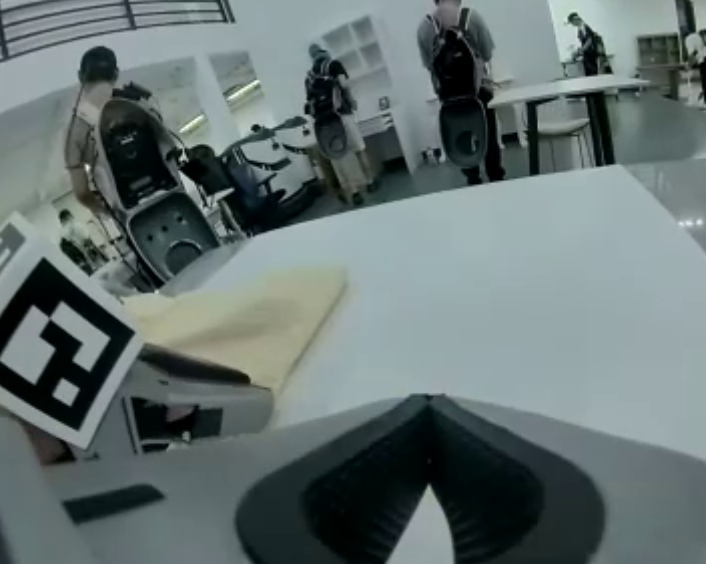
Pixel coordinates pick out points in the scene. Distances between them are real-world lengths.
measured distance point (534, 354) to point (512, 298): 2.4 inches.
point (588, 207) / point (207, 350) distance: 17.9 inches.
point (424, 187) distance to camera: 107.2 inches.
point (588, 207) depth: 10.3 inches.
